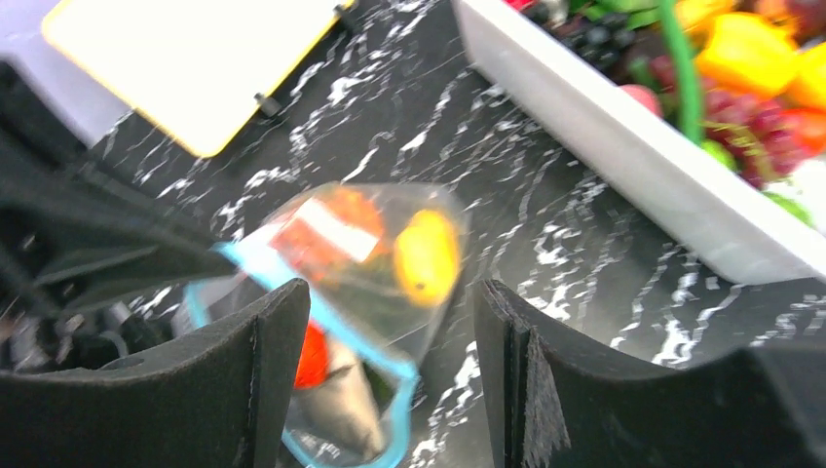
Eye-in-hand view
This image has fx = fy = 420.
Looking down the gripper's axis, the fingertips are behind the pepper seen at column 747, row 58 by 25.9cm.
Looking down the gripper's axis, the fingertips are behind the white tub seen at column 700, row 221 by 12.9cm.
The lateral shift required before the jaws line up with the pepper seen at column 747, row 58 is 29.8cm to the right.
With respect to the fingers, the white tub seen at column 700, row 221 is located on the right.
